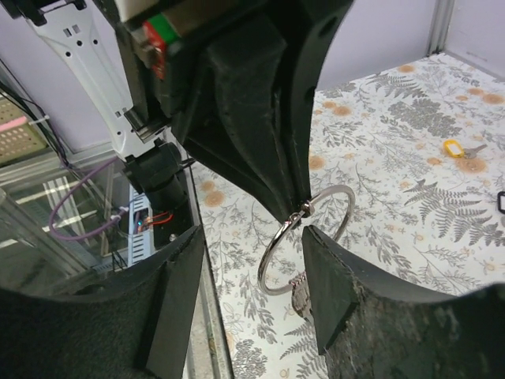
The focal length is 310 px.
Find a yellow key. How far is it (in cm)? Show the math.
Position in the image: (451, 145)
Edges: (447, 140), (460, 157)
Apparent size = √((460 − 447)² + (157 − 140)²) = 21 px
Physical size ≈ 4.0 cm
Distance from the camera = focal length × physical size ÷ apparent size = 310 × 4.0 ÷ 21 = 59.0 cm
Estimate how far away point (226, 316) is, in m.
0.418
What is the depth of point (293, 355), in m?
0.369
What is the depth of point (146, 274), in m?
0.087
